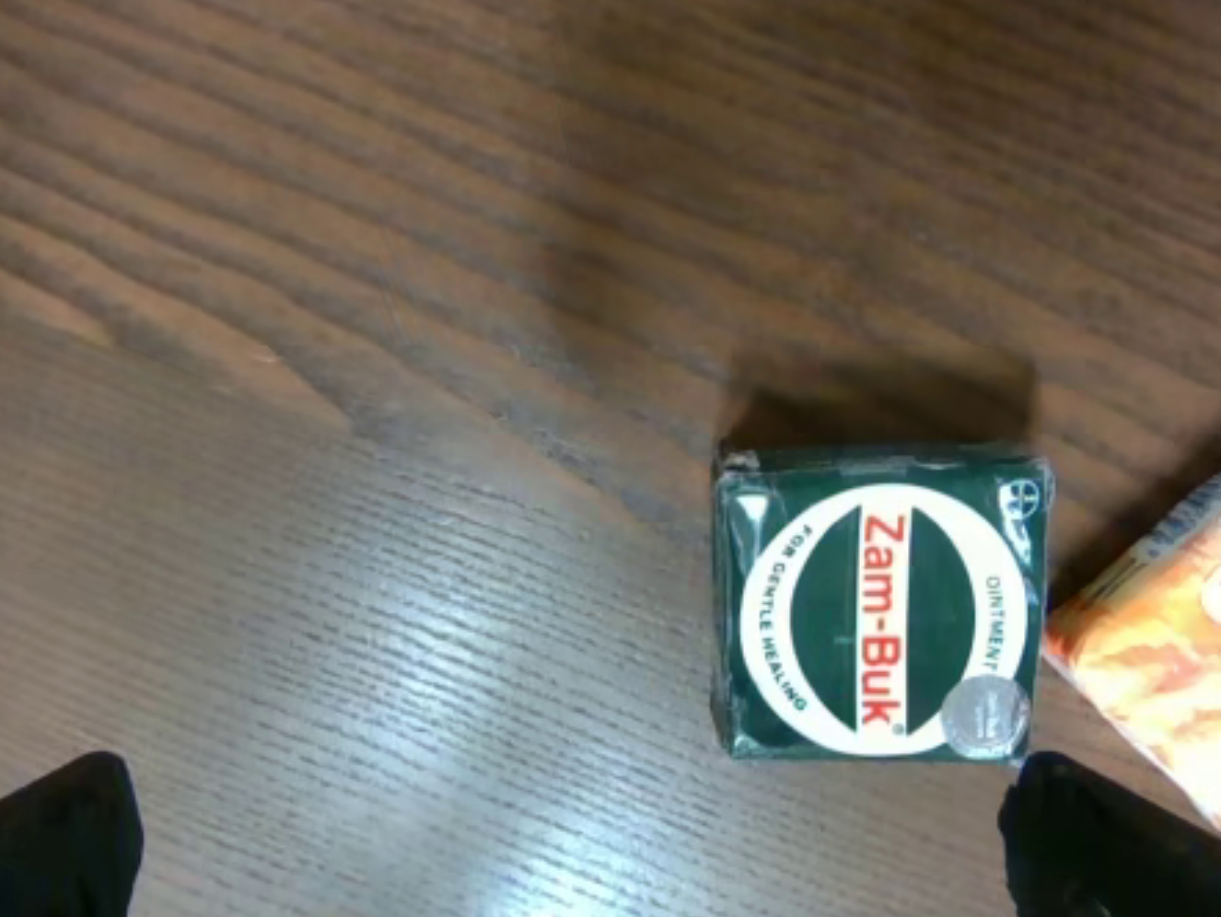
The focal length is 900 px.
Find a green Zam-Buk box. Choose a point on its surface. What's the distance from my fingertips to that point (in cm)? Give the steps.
Where the fingertips would meet: pixel (554, 807), depth: about 9.5 cm
Green Zam-Buk box: pixel (877, 542), depth: about 17.2 cm
Forward = object depth - fingertip depth = 17.2 - 9.5 = 7.7 cm
Right of the fingertips: about 6.1 cm
Down from the fingertips: about -2.4 cm
Distance = sqrt(forward^2 + right^2 + down^2) = sqrt(7.7^2 + 6.1^2 + (-2.4)^2) = 10.1 cm
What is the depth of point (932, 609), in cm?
17.3
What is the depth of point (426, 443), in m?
0.204
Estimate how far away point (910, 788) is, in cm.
20.8
